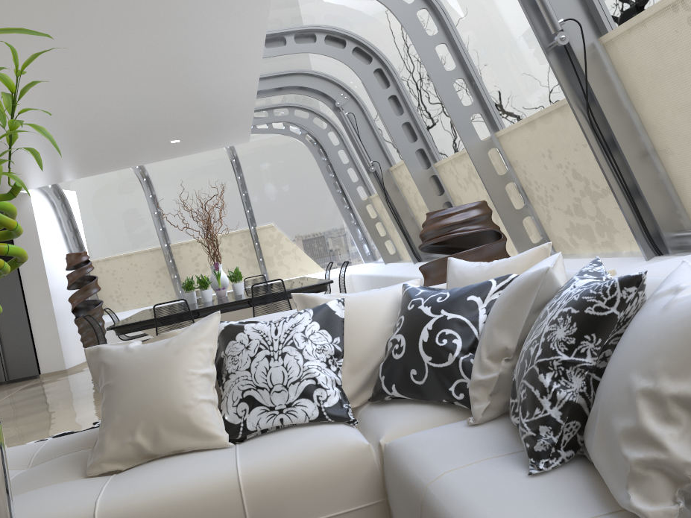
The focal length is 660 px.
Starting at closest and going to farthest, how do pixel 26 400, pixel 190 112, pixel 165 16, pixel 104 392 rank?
pixel 104 392 → pixel 165 16 → pixel 190 112 → pixel 26 400

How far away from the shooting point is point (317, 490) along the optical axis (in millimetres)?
2189

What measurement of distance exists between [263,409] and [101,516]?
0.66 meters

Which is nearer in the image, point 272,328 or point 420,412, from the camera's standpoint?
point 420,412

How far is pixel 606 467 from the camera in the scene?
140cm

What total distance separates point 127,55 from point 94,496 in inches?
152

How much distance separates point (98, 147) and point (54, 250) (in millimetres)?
3423

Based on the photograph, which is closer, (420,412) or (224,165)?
(420,412)

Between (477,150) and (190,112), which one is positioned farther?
(190,112)

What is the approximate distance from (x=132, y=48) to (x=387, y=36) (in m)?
2.29

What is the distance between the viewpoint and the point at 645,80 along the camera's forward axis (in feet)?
10.7

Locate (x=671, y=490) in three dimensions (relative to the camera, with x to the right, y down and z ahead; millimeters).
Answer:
(600, 426, 1217)

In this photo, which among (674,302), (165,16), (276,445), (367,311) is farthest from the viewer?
(165,16)

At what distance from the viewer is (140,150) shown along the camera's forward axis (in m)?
8.83

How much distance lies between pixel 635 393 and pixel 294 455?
1260 mm

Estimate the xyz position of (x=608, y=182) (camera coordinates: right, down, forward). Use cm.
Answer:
(142, -41, 355)

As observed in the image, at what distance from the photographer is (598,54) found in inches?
136

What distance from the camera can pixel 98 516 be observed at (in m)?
2.10

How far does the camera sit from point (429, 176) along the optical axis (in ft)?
21.5

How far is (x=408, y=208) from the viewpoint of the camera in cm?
803

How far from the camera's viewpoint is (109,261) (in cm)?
1163

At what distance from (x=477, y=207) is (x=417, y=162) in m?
2.46

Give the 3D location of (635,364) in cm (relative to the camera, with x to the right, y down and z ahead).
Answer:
(60, 22, 136)
